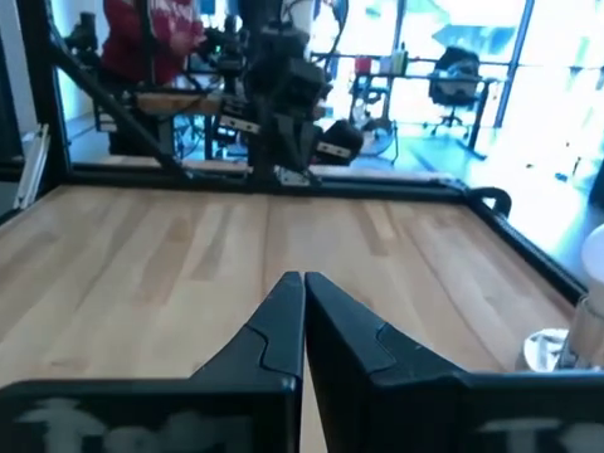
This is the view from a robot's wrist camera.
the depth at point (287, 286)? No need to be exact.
Roughly 9 centimetres.

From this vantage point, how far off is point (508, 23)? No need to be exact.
Estimated at 410 centimetres.

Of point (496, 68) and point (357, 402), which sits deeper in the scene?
Farther: point (496, 68)

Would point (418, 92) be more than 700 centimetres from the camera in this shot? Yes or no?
No.

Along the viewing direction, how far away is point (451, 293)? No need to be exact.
The depth is 49 centimetres.

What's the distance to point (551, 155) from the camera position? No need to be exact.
I'd estimate 406 centimetres.

